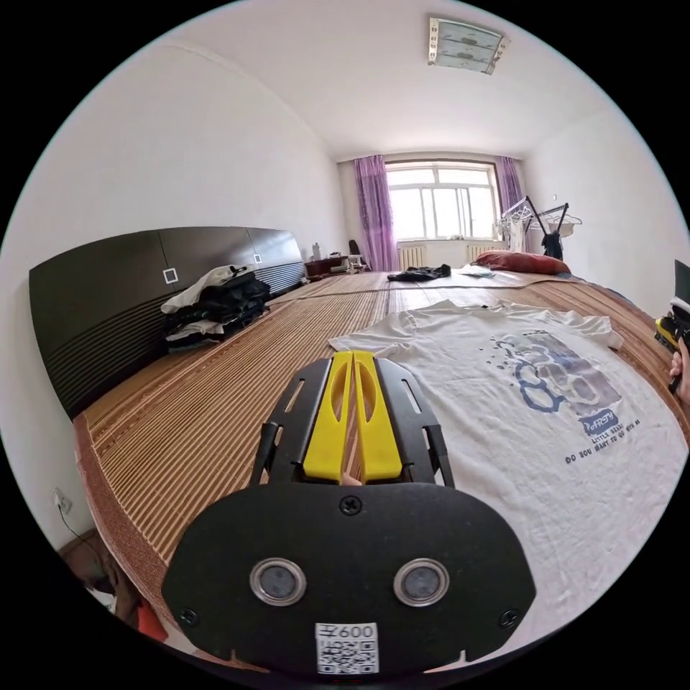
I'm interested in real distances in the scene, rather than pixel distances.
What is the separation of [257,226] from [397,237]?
2974 mm

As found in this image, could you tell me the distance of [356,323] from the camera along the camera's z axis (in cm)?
63.1

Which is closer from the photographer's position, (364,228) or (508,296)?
(508,296)

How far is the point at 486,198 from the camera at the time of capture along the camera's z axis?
272.4 centimetres

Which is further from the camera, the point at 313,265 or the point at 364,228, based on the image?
the point at 364,228

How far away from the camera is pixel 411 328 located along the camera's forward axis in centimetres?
49.7

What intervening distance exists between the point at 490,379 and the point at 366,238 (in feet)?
13.568

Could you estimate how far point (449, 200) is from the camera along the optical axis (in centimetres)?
302.2

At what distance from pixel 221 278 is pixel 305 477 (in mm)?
848

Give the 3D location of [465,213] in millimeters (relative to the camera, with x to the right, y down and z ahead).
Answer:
(2283, -2707, 3022)

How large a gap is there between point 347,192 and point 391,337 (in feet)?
14.422

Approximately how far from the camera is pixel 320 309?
0.839m

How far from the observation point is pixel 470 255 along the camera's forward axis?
322.5 cm

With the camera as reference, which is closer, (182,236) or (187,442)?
(187,442)

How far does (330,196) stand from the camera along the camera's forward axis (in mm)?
3004

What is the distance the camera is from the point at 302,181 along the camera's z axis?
2.160 m

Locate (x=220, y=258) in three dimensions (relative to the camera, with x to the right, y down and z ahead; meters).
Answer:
(-0.868, -0.643, 1.135)

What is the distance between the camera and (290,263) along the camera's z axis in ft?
6.306

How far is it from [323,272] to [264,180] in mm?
1241

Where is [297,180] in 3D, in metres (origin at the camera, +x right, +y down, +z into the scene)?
(-0.662, -2.242, 2.041)

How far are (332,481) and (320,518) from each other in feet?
0.061

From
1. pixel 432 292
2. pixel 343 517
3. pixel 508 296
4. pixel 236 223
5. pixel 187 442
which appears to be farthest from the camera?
pixel 236 223

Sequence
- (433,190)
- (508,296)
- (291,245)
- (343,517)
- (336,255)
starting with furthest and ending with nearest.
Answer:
(433,190)
(336,255)
(291,245)
(508,296)
(343,517)
